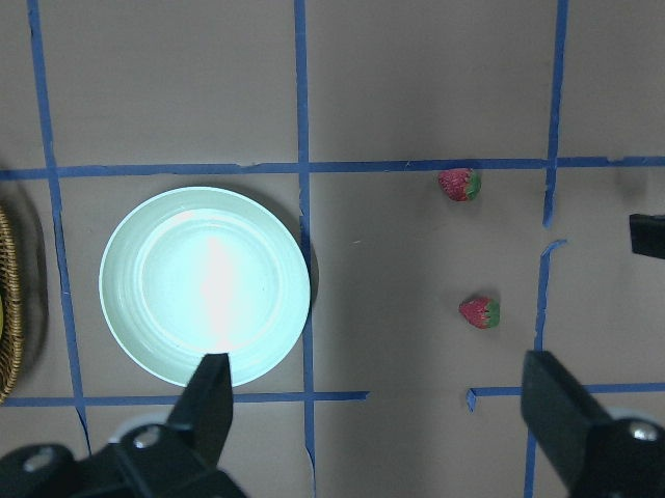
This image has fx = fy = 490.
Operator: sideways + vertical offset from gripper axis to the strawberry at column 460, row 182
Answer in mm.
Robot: right: 89 mm, up: 38 mm
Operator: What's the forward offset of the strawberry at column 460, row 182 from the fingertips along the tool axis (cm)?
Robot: approximately 29.4 cm
